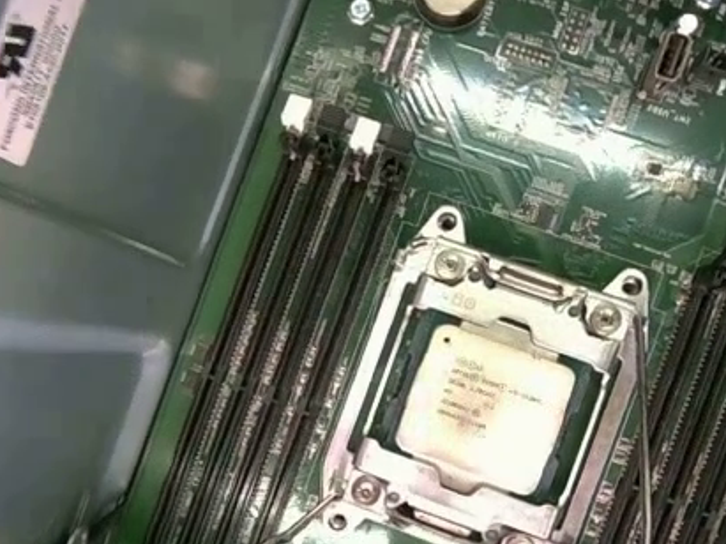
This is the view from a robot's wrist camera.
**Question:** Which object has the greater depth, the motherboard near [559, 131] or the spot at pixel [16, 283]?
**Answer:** motherboard near [559, 131]

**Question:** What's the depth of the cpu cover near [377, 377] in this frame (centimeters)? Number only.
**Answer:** 20.3

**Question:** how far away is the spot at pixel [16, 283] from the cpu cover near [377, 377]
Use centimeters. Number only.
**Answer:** 10.8

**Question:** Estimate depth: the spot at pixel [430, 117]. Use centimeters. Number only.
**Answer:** 21.4

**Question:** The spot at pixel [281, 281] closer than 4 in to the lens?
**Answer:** no

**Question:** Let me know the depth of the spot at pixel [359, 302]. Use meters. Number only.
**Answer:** 0.207

